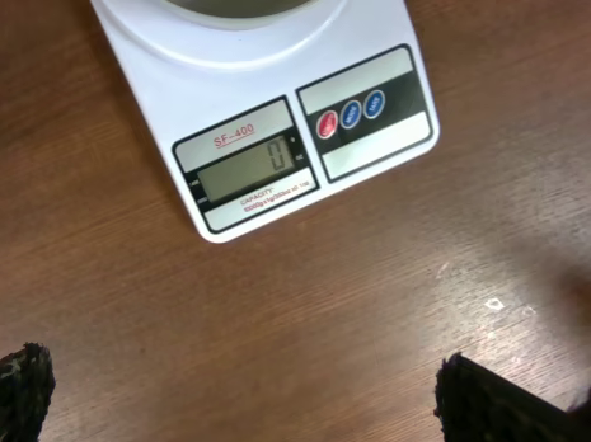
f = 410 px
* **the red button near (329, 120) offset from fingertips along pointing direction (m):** 0.162
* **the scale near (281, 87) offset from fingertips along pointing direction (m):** 0.162
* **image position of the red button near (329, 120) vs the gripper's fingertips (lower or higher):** higher
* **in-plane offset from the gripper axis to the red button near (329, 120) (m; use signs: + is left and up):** [-0.044, 0.026]
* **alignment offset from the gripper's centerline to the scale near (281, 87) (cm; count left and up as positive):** [-1.6, 4.3]
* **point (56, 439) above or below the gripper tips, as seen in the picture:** below
